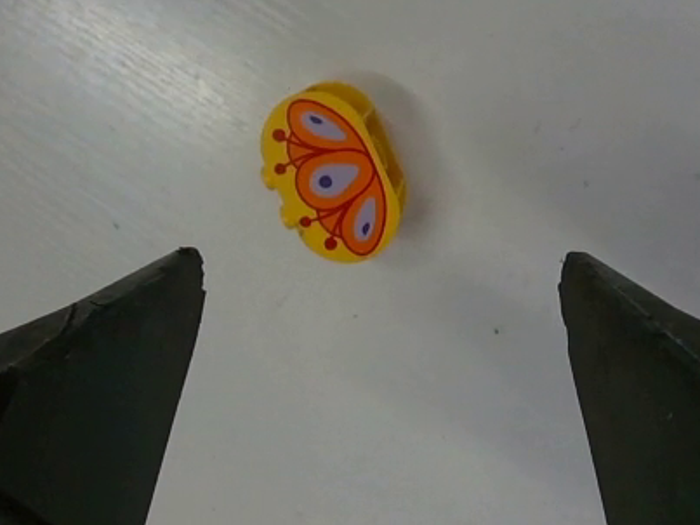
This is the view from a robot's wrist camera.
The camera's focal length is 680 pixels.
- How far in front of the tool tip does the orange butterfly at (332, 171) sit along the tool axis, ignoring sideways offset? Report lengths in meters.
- approx. 0.073 meters
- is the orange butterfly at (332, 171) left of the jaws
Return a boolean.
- true
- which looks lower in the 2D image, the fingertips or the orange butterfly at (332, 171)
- the fingertips
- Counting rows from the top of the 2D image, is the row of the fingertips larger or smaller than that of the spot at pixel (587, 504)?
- smaller
